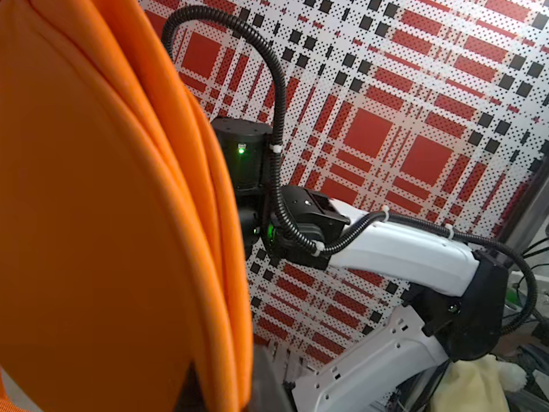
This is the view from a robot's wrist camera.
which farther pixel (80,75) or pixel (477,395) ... pixel (477,395)
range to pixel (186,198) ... 7.3 cm
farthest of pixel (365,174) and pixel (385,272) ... pixel (365,174)
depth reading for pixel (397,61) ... 71.2 cm
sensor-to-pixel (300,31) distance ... 71.8 cm
